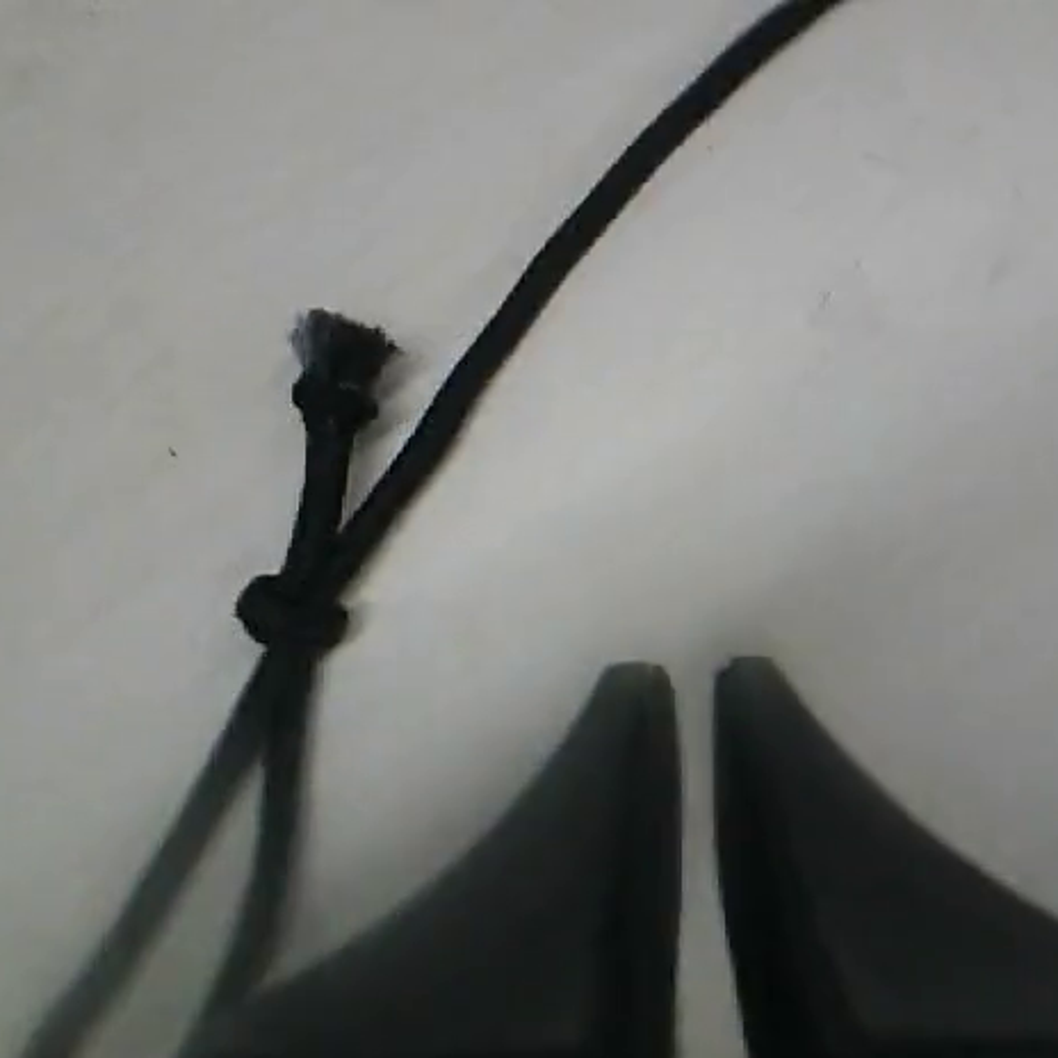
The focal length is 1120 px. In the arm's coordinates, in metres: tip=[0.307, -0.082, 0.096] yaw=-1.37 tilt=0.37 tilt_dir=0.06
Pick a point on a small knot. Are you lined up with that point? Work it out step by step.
Small knot: pixel (274, 616)
Going straight down, the gripper lands at: (662, 650)
Gap right in the picture ~ -0.077 m
Gap up in the picture ~ 0.008 m
Picture right, in the arm's axes = (cos(yaw), sin(yaw)) = (cos(-1.37), sin(-1.37)) = (0.199, -0.980)
Picture up, in the arm's axes = (-sin(yaw), cos(yaw)) = (0.980, 0.199)
Move = gap right * picture right + gap up * picture up = -0.077 * (0.199, -0.980) + 0.008 * (0.980, 0.199) = (-0.007, 0.077) m
Target = tip + move = (0.307, -0.082) + (-0.007, 0.077) = (0.300, -0.005) m
Distance to move = sqrt((-0.007)**2 + 0.077**2) = 0.077 m
Lined up (within 0.02 m)? 0.077 >= 0.02, so no
